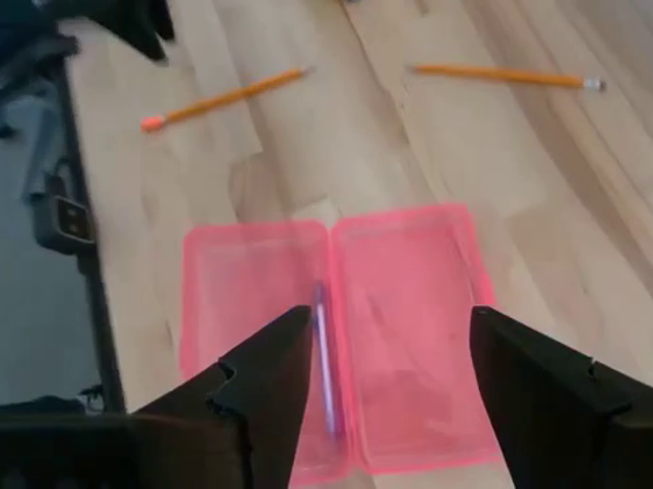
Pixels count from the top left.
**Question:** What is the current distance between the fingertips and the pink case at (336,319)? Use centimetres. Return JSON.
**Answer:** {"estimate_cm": 28.6}

